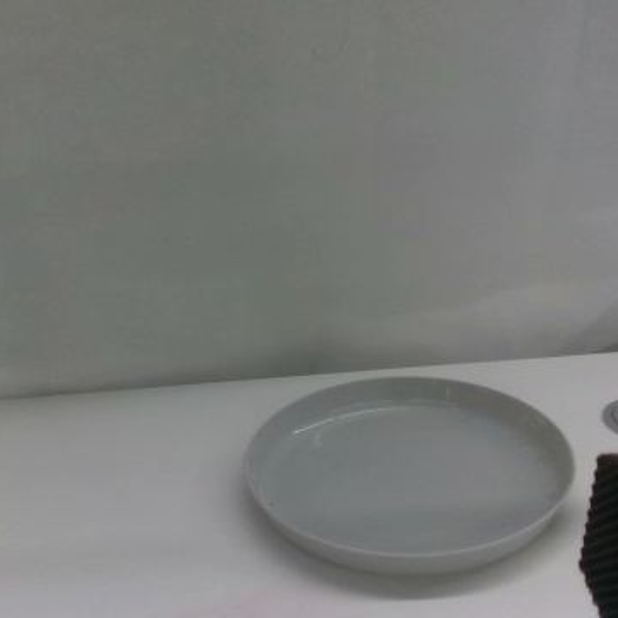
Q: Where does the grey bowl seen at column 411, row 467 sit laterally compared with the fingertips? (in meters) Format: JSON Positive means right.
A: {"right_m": 0.094}
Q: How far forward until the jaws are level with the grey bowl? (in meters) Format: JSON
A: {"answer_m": 0.305}
